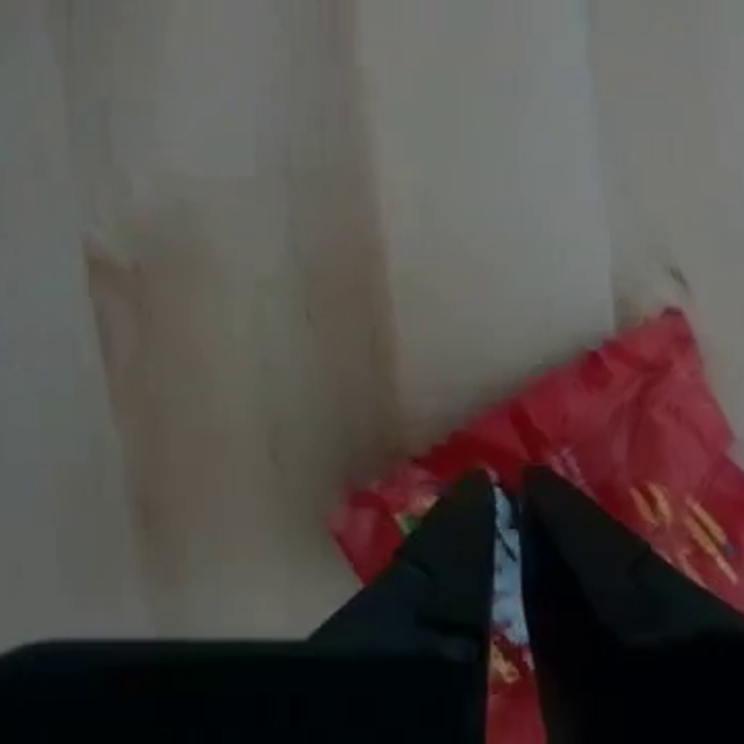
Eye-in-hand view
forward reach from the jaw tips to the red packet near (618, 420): 0.8 cm
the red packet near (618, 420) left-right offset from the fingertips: Right: 2.2 cm
